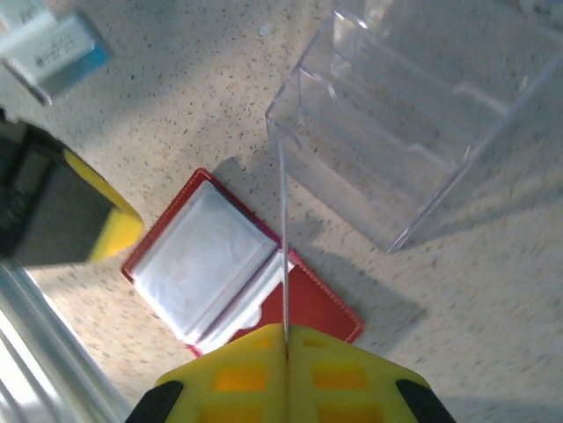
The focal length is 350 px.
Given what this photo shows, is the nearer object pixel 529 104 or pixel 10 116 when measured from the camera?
pixel 529 104

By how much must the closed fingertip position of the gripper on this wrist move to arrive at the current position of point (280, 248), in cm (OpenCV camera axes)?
(-0.3, -1.2, 13.6)

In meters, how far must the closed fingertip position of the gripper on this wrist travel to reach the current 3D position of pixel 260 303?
0.138

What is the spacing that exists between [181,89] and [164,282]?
0.486 feet

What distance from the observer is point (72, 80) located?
160 mm

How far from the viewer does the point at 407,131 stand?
0.216m

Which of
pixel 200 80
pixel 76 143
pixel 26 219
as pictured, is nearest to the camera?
pixel 26 219

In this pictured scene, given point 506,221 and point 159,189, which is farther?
point 159,189

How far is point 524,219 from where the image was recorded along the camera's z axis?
0.636ft

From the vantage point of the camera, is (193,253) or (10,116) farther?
(10,116)

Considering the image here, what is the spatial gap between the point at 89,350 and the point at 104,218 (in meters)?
0.150

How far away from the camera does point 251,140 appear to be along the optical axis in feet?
0.811

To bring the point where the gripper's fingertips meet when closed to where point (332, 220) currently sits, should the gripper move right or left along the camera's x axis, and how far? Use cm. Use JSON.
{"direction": "right", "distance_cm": 3.1}

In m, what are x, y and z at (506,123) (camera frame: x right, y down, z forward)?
(0.131, -0.053, 0.200)

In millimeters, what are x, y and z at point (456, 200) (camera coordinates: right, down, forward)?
(104, -9, 205)

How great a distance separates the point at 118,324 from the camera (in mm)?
268

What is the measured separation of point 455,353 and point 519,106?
0.149 m

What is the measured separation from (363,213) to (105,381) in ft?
0.782

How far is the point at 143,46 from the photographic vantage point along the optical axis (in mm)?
283

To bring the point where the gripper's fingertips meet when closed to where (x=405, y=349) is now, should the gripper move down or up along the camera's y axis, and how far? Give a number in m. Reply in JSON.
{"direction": "down", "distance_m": 0.046}

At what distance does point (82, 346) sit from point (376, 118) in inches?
11.39

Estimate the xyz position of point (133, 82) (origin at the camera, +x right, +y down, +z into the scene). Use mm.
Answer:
(-124, -110, 283)

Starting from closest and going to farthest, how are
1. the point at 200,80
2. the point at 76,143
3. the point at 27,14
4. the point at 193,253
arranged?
the point at 27,14, the point at 193,253, the point at 200,80, the point at 76,143

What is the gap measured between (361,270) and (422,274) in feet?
0.118

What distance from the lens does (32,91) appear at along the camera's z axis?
0.511 ft

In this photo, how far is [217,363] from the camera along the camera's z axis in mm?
70

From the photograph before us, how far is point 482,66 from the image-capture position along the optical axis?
0.676 feet
